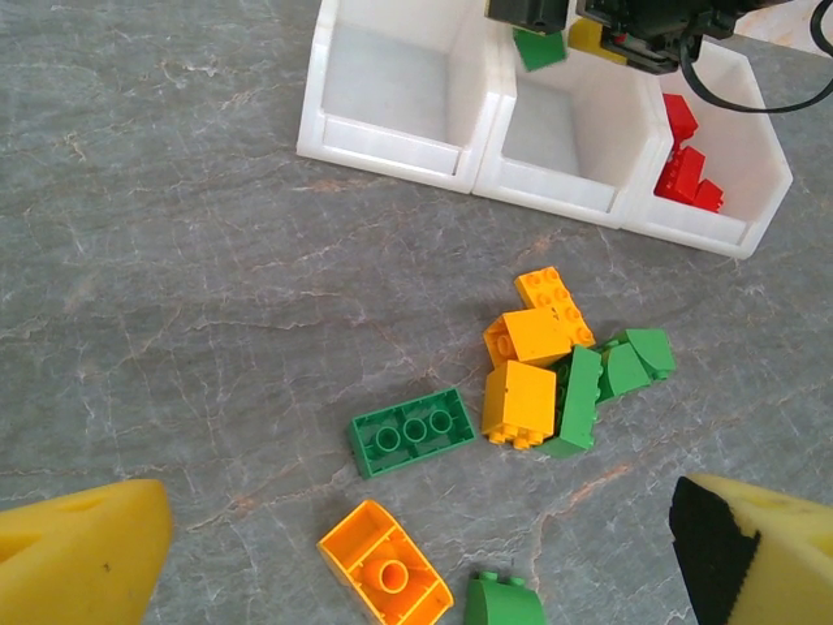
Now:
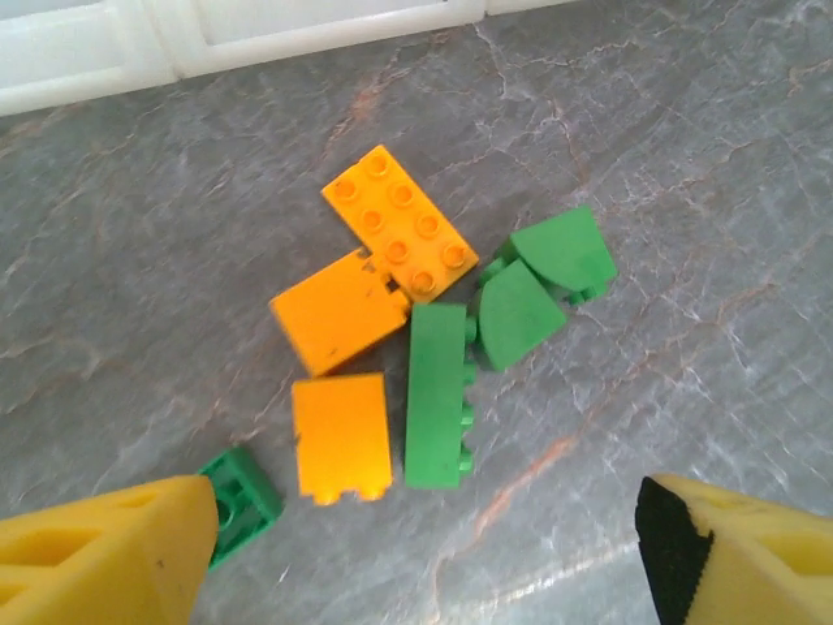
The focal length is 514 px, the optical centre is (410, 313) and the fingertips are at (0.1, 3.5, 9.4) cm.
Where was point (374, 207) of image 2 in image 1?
[547, 295]
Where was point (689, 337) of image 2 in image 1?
[695, 431]
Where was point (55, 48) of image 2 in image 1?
[428, 155]
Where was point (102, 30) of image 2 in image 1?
[455, 157]
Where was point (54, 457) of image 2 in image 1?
[320, 364]
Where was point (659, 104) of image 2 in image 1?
[686, 305]
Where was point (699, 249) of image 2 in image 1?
[702, 385]
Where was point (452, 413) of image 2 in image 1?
[589, 407]
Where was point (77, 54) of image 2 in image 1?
[436, 161]
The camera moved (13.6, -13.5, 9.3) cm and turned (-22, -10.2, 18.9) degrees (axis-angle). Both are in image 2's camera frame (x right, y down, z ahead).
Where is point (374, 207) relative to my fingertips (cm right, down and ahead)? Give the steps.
Match in image 1: (547, 295)
Lens distortion: small
Without the rotation = (547, 295) rotated by (22, 10.2, -18.9) degrees = (621, 7)
Parallax in x = 621 − 374 = 247 px
Pixels from centre = 621 − 410 = 211 px
Depth = (focal length × move right − pixels from centre × move ahead) ÷ parallax = (514 × 13.6 − 211 × 9.3) ÷ 247 = (6990.4 − 1962.3) ÷ 247 = 5028.1 ÷ 247 = 20.4 cm
Right of the camera = (x − centre x) × depth ÷ focal length = (374 − 410) × 20.4 ÷ 514 = -1.4 cm
Down from the camera = (y − centre y) × depth ÷ focal length = (207 − 313) × 20.4 ÷ 514 = -4.2 cm
Offset = (right, down, depth) − fingertips = (-1.4, -4.2, 20.4) − (0.1, 3.5, 9.4) = (-1.5, -7.7, 11.0) cm
If I closed now, would that point be between the fingertips? no
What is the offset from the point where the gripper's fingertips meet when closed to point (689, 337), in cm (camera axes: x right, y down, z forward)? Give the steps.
Match in image 1: (695, 431)
Lens distortion: small
Without the rotation = (695, 431) rotated by (22, 10.2, -18.9) degrees = (830, 105)
Parallax in y = 105 − 337 = -232 px
Pixels from centre = 105 − 313 = -208 px
Depth = (focal length × move down − pixels from centre × move ahead) ÷ parallax = (514 × (-13.5) − (-208) × 9.3) ÷ (-232) = (-6939 − (-1934.4)) ÷ (-232) = -5004.6 ÷ (-232) = 21.6 cm
Right of the camera = (x − centre x) × depth ÷ focal length = (689 − 410) × 21.6 ÷ 514 = 11.7 cm
Down from the camera = (y − centre y) × depth ÷ focal length = (337 − 313) × 21.6 ÷ 514 = 1.0 cm
Offset = (right, down, depth) − fingertips = (11.7, 1.0, 21.6) − (0.1, 3.5, 9.4) = (11.6, -2.5, 12.2) cm
If I closed now, would that point be between the fingertips? no
